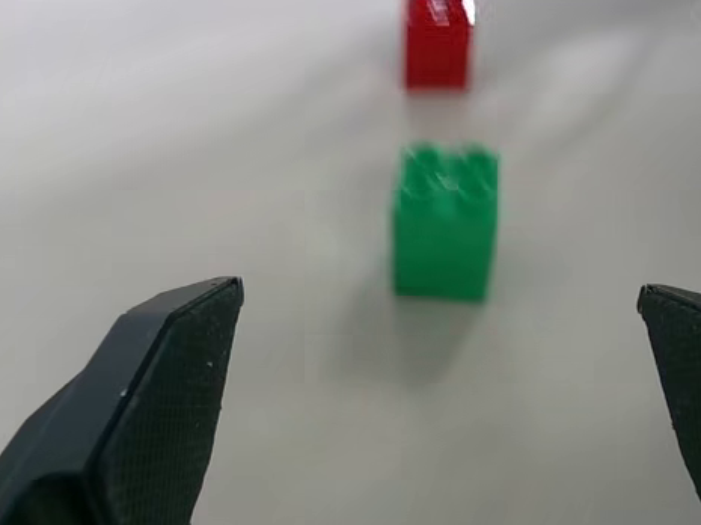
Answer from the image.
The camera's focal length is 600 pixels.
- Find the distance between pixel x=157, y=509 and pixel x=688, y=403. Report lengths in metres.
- 0.07m
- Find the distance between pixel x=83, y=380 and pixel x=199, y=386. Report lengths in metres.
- 0.02m
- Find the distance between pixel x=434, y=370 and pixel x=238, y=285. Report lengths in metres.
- 0.09m
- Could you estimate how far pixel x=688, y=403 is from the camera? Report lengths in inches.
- 3in
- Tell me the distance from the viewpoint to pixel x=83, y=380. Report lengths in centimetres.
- 7cm
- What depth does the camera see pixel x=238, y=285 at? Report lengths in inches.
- 4in
